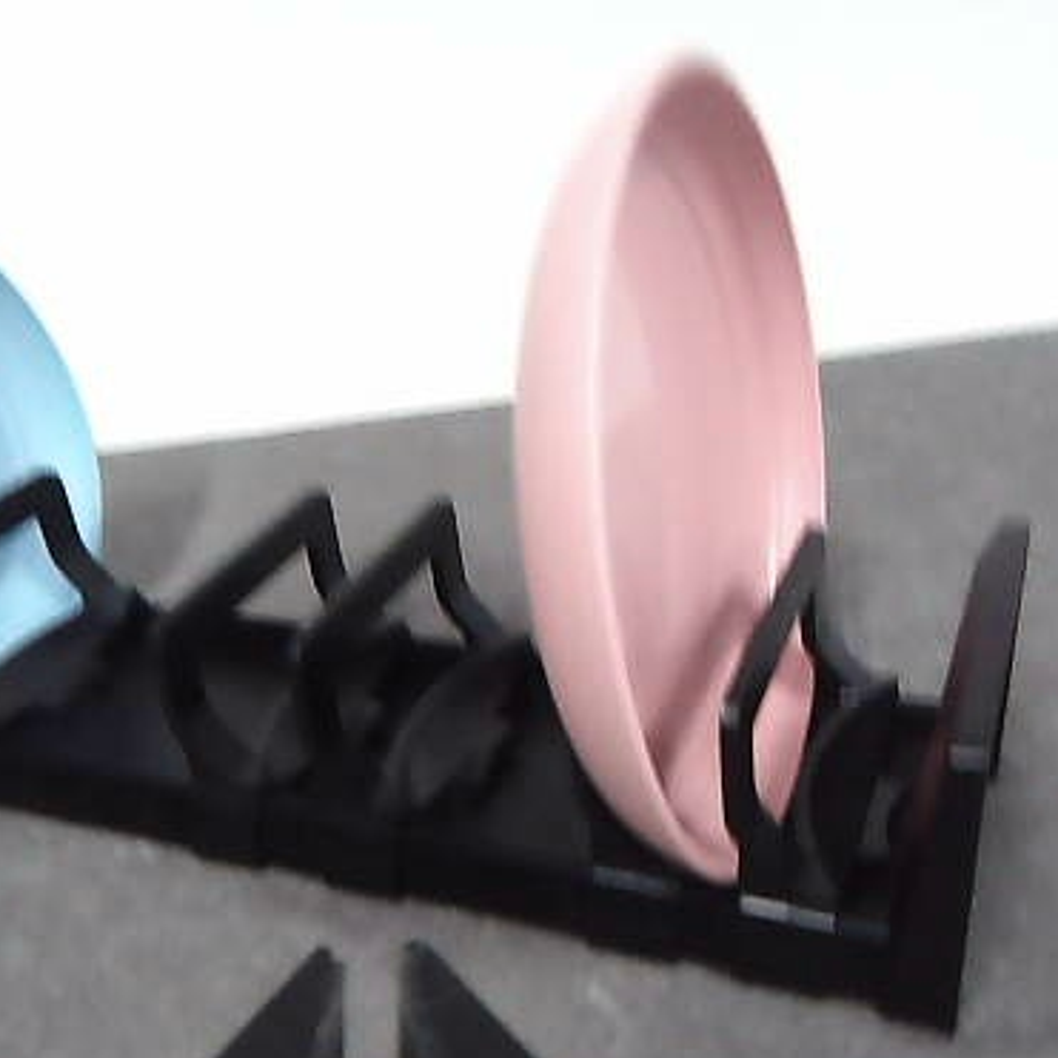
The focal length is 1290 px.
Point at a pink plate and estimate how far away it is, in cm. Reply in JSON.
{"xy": [668, 414], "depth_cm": 34.8}
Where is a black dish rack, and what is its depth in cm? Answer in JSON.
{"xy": [346, 748], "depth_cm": 37.1}
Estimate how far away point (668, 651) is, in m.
0.345
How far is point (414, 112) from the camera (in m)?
0.649
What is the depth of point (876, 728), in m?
0.384
